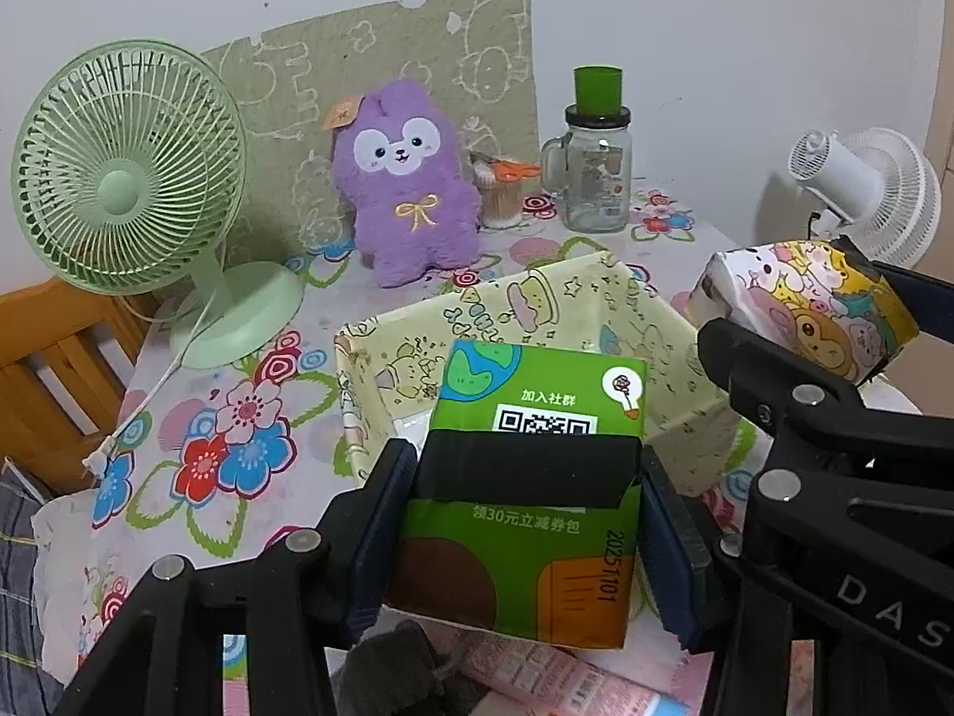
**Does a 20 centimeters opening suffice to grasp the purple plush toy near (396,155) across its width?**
yes

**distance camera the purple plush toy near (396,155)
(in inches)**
about 17.8 inches

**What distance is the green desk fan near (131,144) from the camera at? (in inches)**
about 9.4 inches

